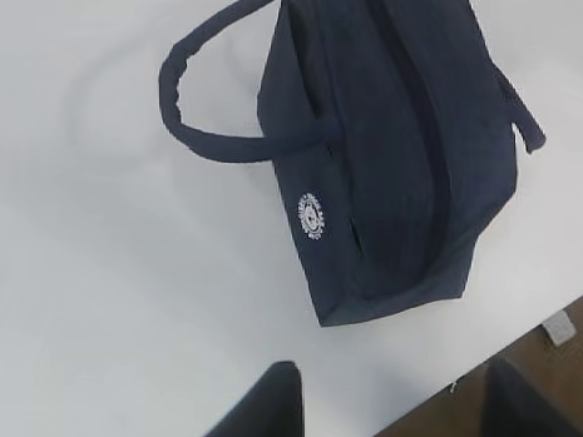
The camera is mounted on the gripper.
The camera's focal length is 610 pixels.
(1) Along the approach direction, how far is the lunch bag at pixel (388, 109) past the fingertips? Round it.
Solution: 26 cm
